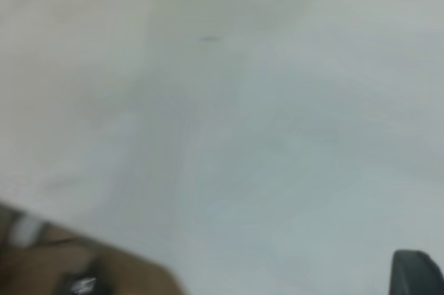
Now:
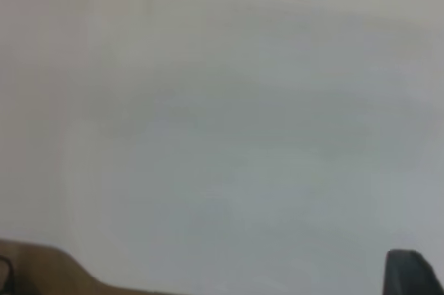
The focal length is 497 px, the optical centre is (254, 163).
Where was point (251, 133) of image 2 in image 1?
[350, 199]
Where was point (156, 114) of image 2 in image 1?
[269, 166]
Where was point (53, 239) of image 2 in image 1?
[163, 259]
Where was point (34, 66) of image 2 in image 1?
[174, 105]
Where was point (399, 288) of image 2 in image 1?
on the gripper
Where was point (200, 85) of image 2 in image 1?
[312, 146]
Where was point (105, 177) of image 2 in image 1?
[215, 213]
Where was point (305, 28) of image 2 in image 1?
[419, 110]
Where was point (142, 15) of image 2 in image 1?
[272, 74]
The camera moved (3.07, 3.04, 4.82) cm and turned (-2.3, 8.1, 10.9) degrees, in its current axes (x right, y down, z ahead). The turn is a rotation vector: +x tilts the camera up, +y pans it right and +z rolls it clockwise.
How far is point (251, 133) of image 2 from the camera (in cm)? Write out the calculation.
Same point in image 1: (350, 199)
Lens distortion: small
Without the rotation = (350, 199) rotated by (2.3, -8.1, -10.9) degrees = (282, 167)
Shift in y = 167 - 133 = 34 px
Pixels from centre = 167 - 163 = 4 px
Depth = (focal length × move down - pixels from centre × move ahead) / shift = (497 × 3.04 - 4 × 4.82) / 34 = (1510.88 - 19.28) / 34 = 1491.6 / 34 = 43.9 cm
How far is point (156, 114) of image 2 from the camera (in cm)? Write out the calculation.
Same point in image 1: (269, 166)
Lens distortion: small
Without the rotation = (269, 166) rotated by (2.3, -8.1, -10.9) degrees = (197, 150)
Shift in x = 197 - 156 = 41 px
Pixels from centre = 197 - 254 = -57 px
Depth = (focal length × move right - pixels from centre × move ahead) / shift = (497 × 3.07 - (-57) × 4.82) / 41 = (1525.79 - (-274.74)) / 41 = 1800.53 / 41 = 43.9 cm
